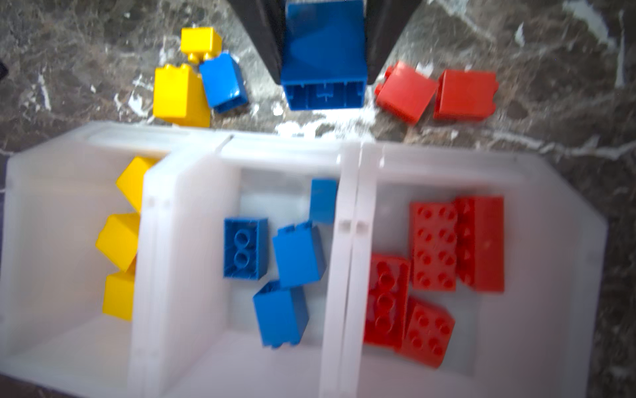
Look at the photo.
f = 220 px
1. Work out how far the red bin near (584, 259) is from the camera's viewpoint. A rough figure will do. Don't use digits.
One hundred ten millimetres
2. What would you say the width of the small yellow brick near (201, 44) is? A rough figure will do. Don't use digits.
Thirty-six millimetres
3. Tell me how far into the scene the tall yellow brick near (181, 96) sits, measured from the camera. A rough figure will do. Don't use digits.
One hundred eighty-nine millimetres
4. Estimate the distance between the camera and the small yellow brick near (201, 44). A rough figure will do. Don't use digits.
Two hundred five millimetres
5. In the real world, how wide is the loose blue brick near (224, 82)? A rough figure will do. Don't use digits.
Thirty-six millimetres
